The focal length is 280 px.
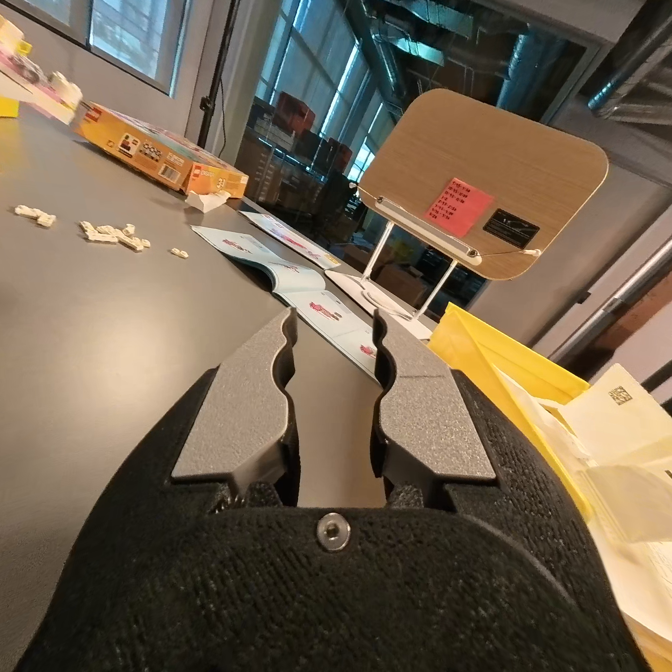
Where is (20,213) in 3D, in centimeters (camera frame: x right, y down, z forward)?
(-28.3, -11.0, 25.2)

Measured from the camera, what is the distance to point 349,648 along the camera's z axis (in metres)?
0.038

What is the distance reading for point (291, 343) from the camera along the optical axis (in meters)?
0.126

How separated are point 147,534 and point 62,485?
0.109 m

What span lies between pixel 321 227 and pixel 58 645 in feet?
14.633

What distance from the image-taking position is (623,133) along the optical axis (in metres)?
2.795

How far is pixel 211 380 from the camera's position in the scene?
0.293 feet

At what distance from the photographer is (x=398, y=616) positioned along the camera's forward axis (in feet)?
0.134

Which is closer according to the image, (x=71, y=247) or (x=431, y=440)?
(x=431, y=440)

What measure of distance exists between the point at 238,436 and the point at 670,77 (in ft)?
12.865

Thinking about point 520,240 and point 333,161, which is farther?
point 333,161

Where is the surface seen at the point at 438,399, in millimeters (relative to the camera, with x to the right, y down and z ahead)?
(30, 18, 82)

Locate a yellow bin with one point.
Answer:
(491, 360)

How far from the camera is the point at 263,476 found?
0.225 feet

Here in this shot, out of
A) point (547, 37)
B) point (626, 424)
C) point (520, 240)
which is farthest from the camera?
point (547, 37)

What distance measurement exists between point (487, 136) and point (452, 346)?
0.409 m

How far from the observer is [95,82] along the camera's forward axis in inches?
91.29

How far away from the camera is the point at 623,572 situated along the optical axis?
0.472 ft
